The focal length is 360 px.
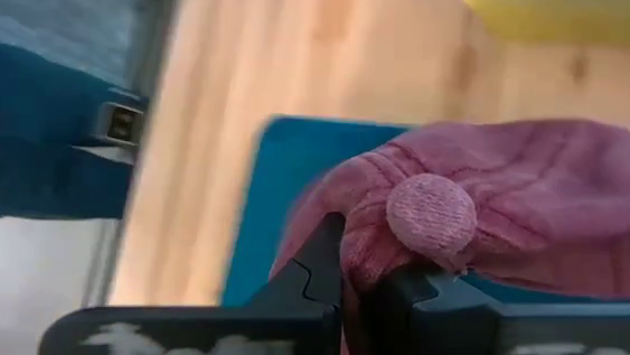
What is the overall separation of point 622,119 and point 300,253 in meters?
0.220

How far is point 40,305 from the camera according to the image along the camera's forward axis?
7.108 ft

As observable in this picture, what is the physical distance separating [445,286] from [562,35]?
0.734 ft

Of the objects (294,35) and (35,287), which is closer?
(294,35)

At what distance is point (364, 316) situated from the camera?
8.1cm

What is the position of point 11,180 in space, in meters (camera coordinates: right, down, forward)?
(-0.659, 0.007, 0.797)

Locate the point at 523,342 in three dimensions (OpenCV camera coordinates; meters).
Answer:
(0.020, 0.016, 0.035)

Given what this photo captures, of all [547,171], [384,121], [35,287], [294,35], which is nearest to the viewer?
[547,171]

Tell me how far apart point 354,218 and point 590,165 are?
0.067m

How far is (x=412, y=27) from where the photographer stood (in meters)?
0.284

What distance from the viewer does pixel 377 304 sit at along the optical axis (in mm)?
78

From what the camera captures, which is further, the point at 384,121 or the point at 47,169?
the point at 47,169

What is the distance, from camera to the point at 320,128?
249 mm

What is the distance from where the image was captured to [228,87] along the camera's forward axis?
1.291 ft

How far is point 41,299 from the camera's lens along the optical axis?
2.173 metres

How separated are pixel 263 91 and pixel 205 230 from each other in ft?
0.497

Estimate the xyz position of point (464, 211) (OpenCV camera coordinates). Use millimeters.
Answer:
(32, 7, 77)

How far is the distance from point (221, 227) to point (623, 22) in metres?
0.336

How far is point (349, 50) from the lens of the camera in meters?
0.314

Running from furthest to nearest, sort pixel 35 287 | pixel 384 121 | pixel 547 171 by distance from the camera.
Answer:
1. pixel 35 287
2. pixel 384 121
3. pixel 547 171

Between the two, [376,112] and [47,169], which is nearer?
[376,112]

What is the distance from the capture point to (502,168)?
96mm

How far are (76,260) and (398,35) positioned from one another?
2.325m
